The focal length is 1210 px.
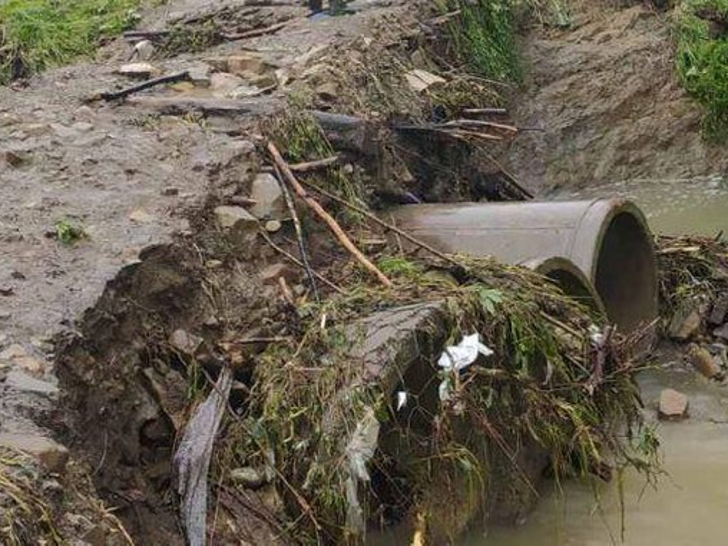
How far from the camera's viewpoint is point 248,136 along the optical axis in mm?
5322

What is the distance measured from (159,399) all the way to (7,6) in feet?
17.7

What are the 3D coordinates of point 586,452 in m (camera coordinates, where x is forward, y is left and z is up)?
(4.27, -0.79, -0.64)

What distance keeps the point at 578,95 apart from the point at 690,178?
110cm

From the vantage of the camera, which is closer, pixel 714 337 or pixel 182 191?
pixel 182 191

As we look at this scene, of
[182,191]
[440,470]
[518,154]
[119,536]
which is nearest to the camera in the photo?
[119,536]

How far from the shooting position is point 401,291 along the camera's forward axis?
452 cm

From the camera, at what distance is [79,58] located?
7.48 m

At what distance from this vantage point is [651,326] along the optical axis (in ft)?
13.4

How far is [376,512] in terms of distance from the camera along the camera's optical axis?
396 cm

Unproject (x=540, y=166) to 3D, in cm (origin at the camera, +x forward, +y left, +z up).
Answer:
(912, -134, 80)

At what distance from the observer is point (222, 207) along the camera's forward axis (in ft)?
15.7

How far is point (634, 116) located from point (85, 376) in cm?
648

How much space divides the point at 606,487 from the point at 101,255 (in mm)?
2103

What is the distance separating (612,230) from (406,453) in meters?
2.56

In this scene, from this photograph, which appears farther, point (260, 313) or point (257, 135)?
point (257, 135)

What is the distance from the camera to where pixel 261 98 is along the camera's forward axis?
18.9ft

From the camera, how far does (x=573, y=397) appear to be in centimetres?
429

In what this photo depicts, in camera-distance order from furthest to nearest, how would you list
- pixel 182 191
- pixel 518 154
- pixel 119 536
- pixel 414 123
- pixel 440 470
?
pixel 518 154
pixel 414 123
pixel 182 191
pixel 440 470
pixel 119 536

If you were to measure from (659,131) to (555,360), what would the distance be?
5.32 metres

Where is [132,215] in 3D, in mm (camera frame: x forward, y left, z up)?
(4598, 866, 215)

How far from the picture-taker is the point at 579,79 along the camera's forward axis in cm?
943

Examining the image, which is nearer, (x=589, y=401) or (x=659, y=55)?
(x=589, y=401)
